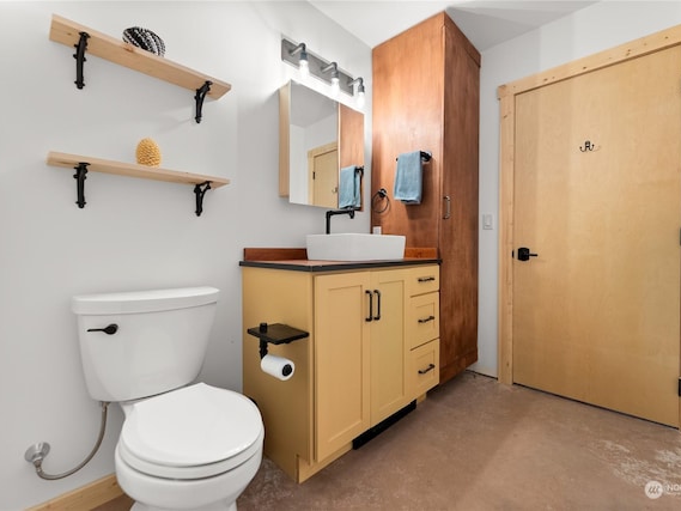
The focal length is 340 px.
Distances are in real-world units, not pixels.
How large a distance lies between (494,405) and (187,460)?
1.82 meters

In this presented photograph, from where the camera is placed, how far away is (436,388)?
2.27 metres

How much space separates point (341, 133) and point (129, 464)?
1927 millimetres

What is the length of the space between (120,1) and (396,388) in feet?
6.76

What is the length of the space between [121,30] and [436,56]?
5.51 feet

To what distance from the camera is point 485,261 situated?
2488 mm

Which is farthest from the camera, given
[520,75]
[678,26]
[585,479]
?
[520,75]

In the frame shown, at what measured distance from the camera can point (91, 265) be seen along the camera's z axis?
4.20 feet

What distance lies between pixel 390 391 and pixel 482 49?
2.49 metres

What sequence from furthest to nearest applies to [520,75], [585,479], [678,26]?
1. [520,75]
2. [678,26]
3. [585,479]

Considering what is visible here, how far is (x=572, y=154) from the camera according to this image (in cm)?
208

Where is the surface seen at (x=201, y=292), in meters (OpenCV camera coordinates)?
(-0.55, 0.15, 1.38)

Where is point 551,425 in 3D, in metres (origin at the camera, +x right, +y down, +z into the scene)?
(1.15, 0.93, 1.80)

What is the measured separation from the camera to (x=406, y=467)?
1.48m

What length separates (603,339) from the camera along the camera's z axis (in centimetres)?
199

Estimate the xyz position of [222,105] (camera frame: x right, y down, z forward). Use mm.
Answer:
(-562, -715, 1633)

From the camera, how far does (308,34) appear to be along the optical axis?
202 cm

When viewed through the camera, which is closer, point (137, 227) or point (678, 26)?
point (137, 227)

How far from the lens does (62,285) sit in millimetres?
1230

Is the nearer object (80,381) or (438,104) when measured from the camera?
(80,381)

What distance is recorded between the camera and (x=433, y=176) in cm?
213

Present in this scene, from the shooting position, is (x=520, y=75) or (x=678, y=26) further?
(x=520, y=75)

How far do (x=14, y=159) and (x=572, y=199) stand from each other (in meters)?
2.70
